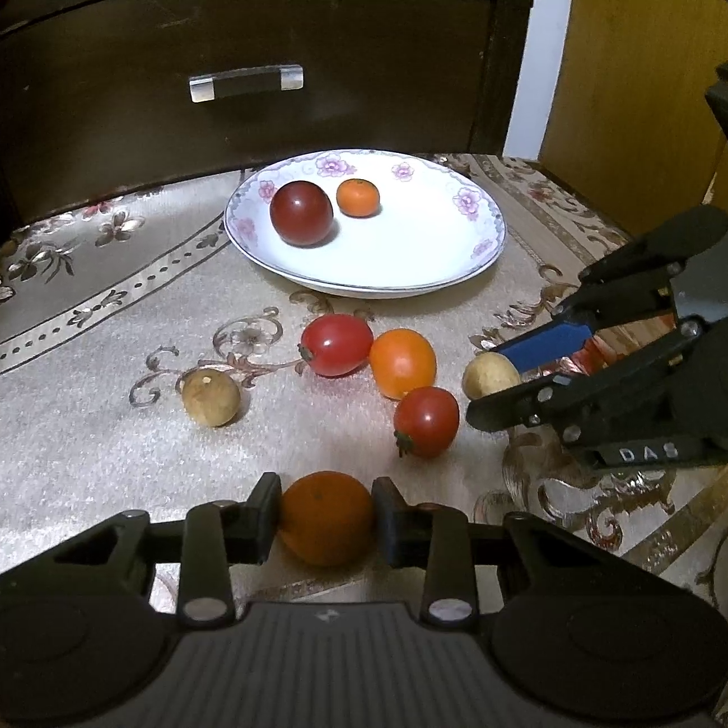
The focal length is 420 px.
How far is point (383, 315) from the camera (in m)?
0.233
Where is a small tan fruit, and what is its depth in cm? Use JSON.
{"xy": [212, 397], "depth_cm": 17.4}
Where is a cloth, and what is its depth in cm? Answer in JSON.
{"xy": [57, 423], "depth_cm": 18.2}
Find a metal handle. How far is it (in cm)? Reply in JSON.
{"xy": [287, 77], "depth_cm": 26.1}
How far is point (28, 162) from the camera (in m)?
0.252
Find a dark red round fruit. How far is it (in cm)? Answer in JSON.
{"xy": [299, 205], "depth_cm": 23.8}
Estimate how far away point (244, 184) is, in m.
0.266
